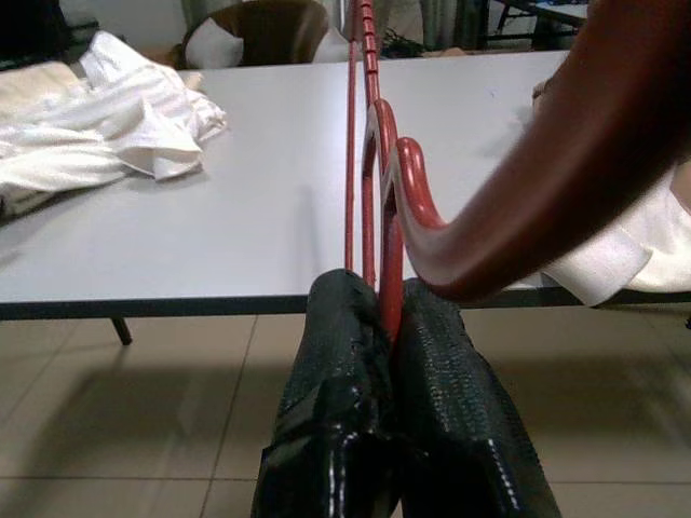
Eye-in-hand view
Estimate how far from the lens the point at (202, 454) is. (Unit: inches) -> Roughly 37.4in
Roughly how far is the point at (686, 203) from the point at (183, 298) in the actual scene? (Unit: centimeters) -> Roughly 34.2cm
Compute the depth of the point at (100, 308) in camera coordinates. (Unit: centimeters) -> Roughly 28.0cm
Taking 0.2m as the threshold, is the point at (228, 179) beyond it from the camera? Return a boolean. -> True
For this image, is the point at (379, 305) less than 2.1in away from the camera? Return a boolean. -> False
